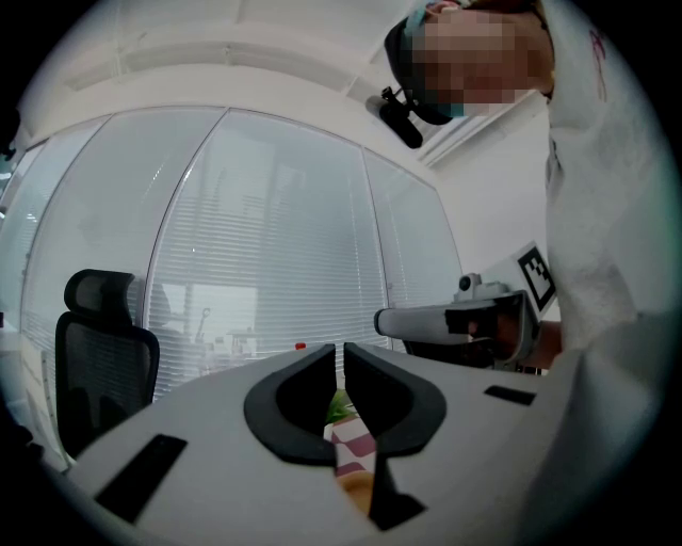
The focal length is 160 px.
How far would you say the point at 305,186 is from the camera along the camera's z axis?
80.2cm

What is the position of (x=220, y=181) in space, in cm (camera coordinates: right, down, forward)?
(-55.2, -41.0, 58.9)

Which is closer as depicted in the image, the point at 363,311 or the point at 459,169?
the point at 363,311

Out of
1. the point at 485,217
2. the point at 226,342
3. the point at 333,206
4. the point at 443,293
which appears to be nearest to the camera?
the point at 226,342

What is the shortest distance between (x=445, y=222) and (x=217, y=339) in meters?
2.05

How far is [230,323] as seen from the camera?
503mm

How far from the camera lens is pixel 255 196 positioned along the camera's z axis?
658 mm

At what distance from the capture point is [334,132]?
104.6 centimetres

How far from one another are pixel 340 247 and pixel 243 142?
82.8 cm

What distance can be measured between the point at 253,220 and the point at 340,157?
2.591ft

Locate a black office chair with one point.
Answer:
(100, 358)

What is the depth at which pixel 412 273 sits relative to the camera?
1018 mm

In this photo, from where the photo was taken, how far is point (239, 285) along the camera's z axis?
0.55 meters

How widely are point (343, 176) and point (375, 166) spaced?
0.41 meters

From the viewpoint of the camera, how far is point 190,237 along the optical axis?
0.49 metres

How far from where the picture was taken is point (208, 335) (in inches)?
17.85

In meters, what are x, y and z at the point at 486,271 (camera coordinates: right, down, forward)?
(1.429, 0.009, 1.256)

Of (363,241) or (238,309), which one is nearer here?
(238,309)
